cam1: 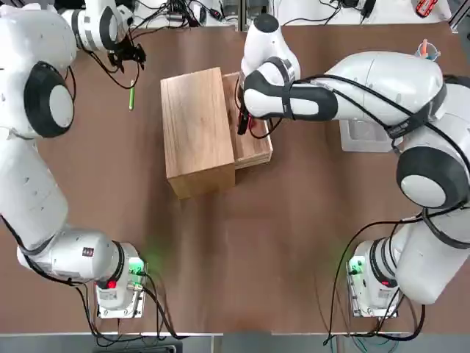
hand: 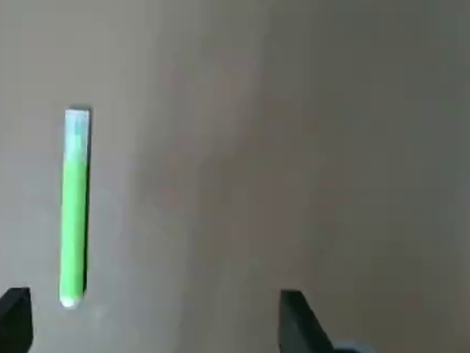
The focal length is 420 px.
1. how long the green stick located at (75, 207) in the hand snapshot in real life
That's around 5.4 inches.
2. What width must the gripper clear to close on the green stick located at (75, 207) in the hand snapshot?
I'd estimate 0.7 inches.
